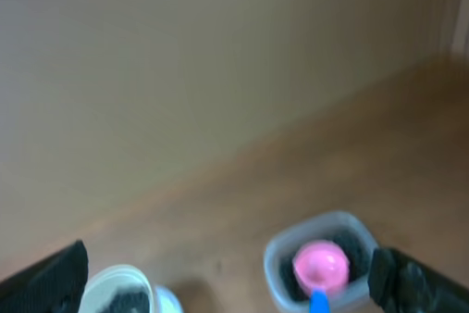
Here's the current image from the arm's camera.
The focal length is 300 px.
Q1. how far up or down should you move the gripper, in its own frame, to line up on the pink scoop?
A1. 0.275 meters down

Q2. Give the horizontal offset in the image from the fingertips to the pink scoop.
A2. 0.129 meters to the right

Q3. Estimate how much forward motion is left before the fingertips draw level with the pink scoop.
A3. roughly 0.258 meters

